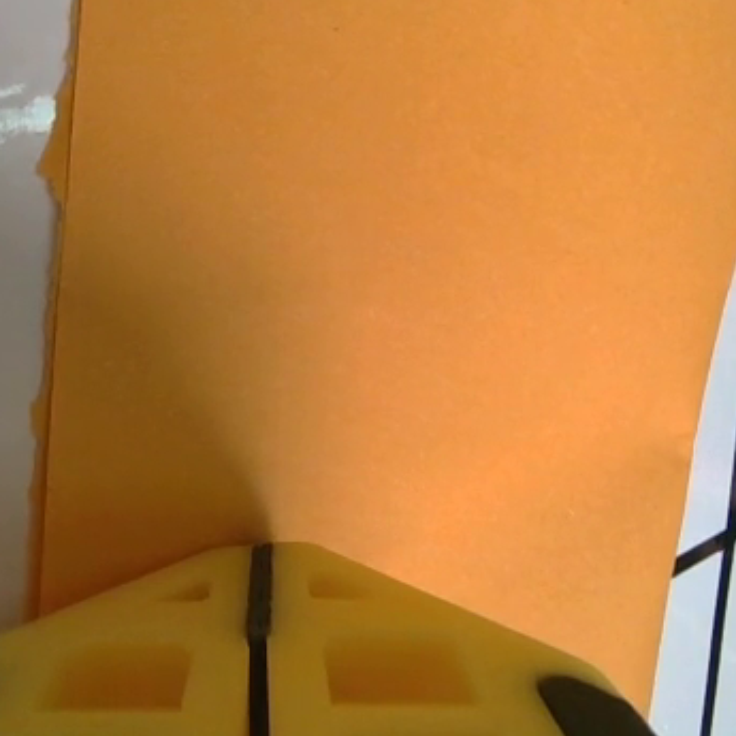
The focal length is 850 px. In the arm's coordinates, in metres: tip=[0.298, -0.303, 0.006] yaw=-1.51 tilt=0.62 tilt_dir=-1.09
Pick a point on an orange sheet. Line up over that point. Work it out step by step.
Orange sheet: pixel (432, 26)
Spot straight below the gripper: (256, 581)
Error right in the picture ≈ 0.022 m
Error up in the picture ≈ 0.061 m
Picture right, in the arm's axes = (cos(yaw), sin(yaw)) = (cos(-1.51), sin(-1.51)) = (0.061, -0.998)
Picture up, in the arm's axes = (-sin(yaw), cos(yaw)) = (0.998, 0.061)
Move = error right × picture right + error up × picture up = 0.022 × (0.061, -0.998) + 0.061 × (0.998, 0.061) = (0.062, -0.018) m
Target = tip + move = (0.298, -0.303) + (0.062, -0.018) = (0.360, -0.321) m
Length of the move = √(0.062² + (-0.018)²) = 0.065 m
Lined up to begin with (within 0.02 m)? 0.065 ≥ 0.02, so no
